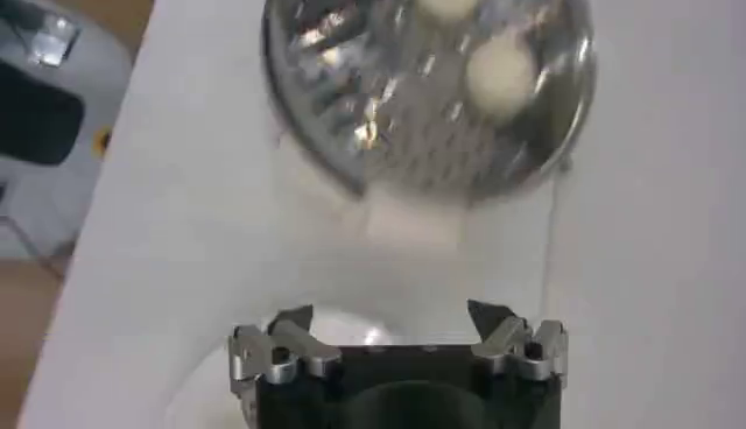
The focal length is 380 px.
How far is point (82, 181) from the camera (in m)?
0.83
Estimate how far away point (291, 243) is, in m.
0.46
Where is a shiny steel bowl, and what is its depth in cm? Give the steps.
Pixel: (385, 128)
Edge pixels: (275, 102), (590, 102)
Size in pixels = 590 - 275 = 315 px
Real size ≈ 27.4 cm
Distance from the camera = focal length * real size / size in pixels = 380 * 27.4 / 315 = 33.1 cm
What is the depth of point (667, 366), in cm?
39.2
